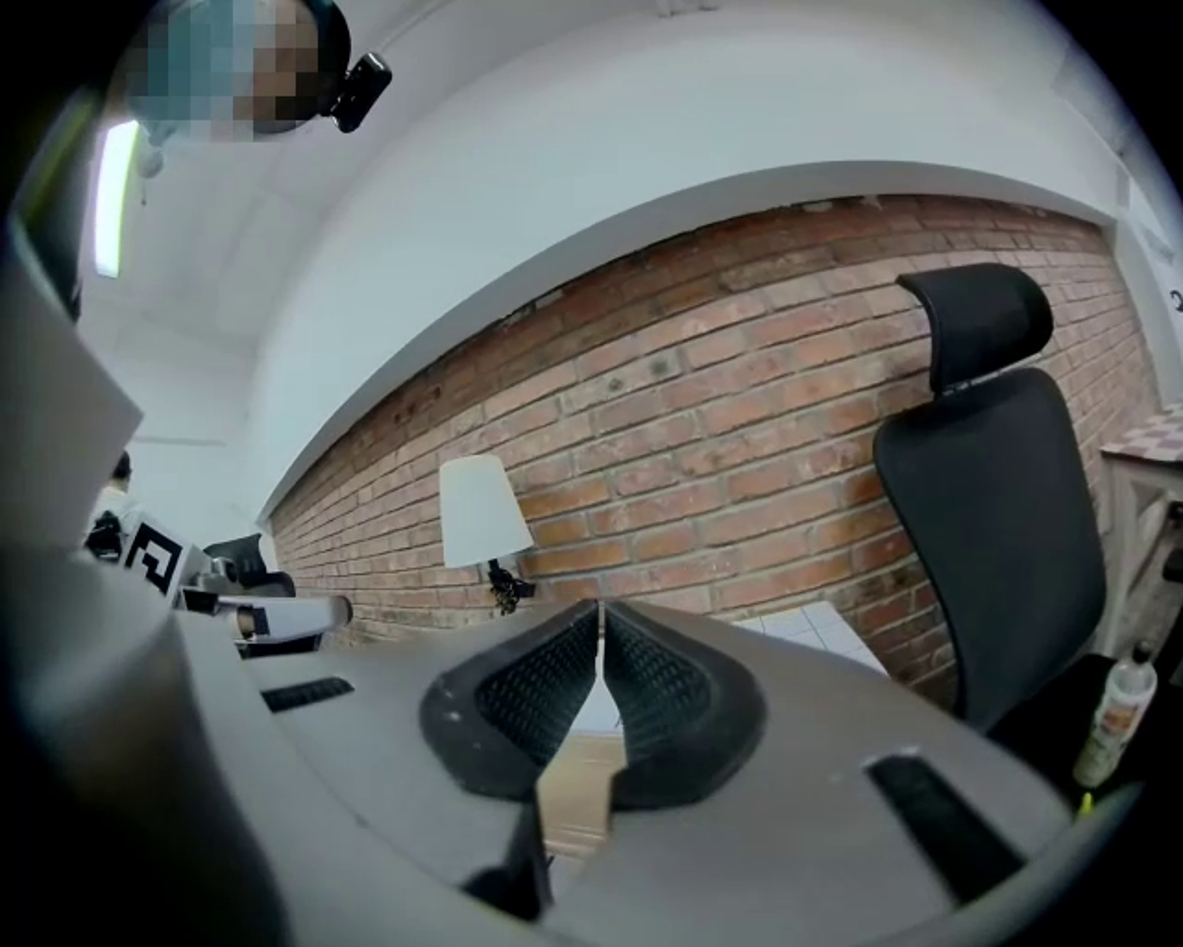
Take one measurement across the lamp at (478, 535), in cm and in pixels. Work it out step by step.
Physical span ≈ 14.4 cm
Edge pixels: (442, 538), (529, 531)
Apparent span = sqrt((529 - 442)^2 + (538 - 531)^2) = 87 px
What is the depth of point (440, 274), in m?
0.49
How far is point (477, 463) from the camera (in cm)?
44.5
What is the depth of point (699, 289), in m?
0.45
